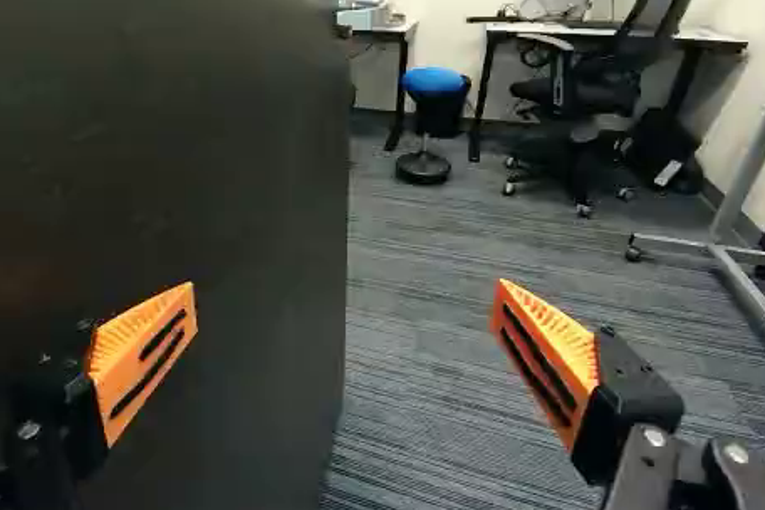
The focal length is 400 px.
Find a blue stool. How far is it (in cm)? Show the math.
Pixel: (437, 88)
Endpoints: (428, 183), (438, 67)
Span in the image = sqrt((438 - 428)^2 + (183 - 67)^2) = 116 px
Real span ≈ 60.6 cm
Depth = focal length * real span / span in the image = 400 * 60.6 / 116 = 209.0 cm
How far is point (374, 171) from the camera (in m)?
2.395
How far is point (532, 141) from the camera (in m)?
2.580
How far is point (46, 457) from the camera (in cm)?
9.7
